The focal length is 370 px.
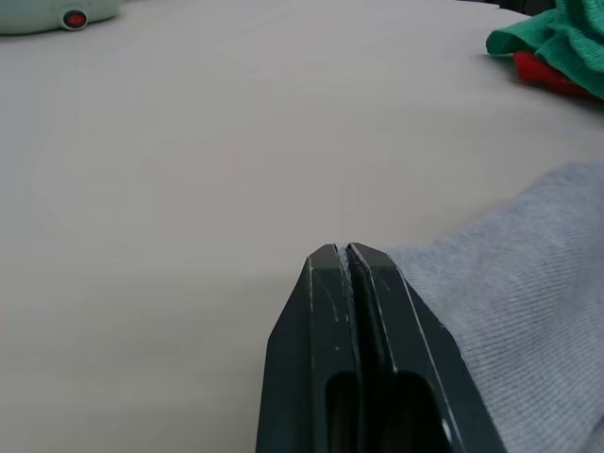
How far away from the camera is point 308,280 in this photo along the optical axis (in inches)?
2.82

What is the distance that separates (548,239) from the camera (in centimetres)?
11.9

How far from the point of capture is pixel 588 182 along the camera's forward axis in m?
0.16

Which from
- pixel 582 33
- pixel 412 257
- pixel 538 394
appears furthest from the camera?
pixel 582 33

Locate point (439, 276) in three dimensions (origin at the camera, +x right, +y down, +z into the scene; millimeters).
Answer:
(41, 15, 110)

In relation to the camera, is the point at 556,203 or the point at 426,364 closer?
the point at 426,364

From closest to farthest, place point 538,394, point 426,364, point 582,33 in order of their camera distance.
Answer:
point 426,364
point 538,394
point 582,33

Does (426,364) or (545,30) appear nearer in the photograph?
(426,364)

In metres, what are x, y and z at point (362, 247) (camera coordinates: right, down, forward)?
(0.014, 0.005, 0.088)

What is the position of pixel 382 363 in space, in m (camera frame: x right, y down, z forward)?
(0.013, 0.022, 0.059)

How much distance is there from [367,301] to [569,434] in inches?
2.38

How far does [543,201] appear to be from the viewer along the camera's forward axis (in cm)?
14.4

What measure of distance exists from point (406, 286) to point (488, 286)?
4.2cm

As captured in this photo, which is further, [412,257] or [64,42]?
[64,42]

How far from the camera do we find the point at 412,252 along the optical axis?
12.2 centimetres

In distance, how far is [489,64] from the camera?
1.210 feet

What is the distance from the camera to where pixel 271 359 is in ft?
0.20

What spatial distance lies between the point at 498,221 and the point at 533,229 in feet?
0.04

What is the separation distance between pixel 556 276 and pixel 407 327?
7.0cm

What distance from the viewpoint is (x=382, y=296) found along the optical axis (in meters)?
0.07

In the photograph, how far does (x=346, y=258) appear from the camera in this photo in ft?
0.28

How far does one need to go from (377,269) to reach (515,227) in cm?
8.1

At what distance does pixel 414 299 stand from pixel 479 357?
0.03 m
